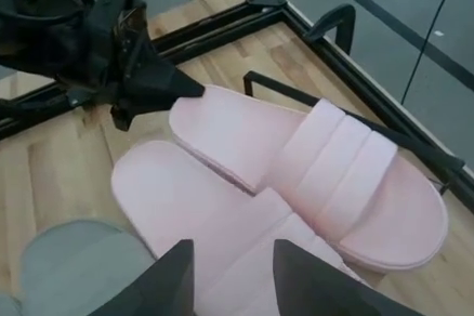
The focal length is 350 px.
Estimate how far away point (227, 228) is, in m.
0.234
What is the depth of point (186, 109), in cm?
33.7
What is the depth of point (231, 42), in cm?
66.1
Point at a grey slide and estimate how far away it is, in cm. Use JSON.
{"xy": [86, 259], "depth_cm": 27.1}
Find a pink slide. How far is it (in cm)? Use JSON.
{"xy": [312, 155], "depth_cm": 24.9}
